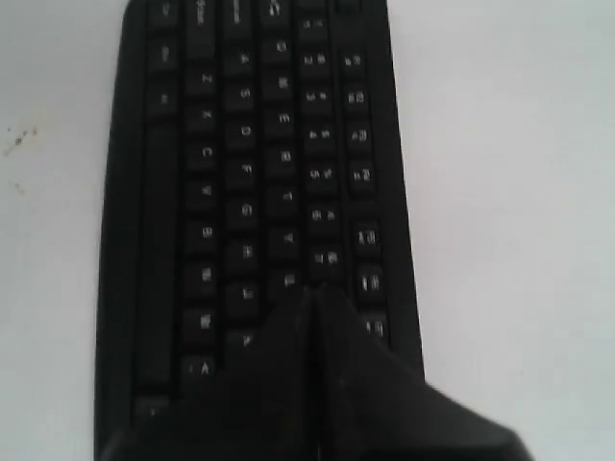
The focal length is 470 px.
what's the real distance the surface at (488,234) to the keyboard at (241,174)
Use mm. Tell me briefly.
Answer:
Approximately 121 millimetres.
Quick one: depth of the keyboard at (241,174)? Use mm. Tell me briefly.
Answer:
The keyboard at (241,174) sits about 226 millimetres away.
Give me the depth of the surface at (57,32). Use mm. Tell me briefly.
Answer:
It's roughly 271 millimetres from the lens.
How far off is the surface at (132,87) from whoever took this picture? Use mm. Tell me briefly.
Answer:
The camera is 245 millimetres from the surface at (132,87).
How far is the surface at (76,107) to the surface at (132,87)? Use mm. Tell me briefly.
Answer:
I get 39 millimetres.
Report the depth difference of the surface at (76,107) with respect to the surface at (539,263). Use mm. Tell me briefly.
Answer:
38 millimetres, approximately.
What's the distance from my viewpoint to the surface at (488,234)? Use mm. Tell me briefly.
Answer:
Estimated at 227 millimetres.
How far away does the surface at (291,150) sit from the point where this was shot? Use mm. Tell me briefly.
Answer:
Estimated at 227 millimetres.
